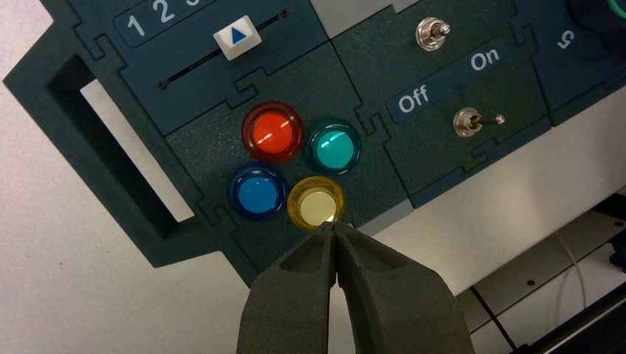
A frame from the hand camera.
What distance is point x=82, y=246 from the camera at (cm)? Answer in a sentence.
Point x=82, y=246 is at a depth of 25.5 cm.

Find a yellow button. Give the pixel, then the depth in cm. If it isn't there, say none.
x=316, y=204, 17.5 cm

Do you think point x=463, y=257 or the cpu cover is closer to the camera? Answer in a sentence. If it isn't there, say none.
none

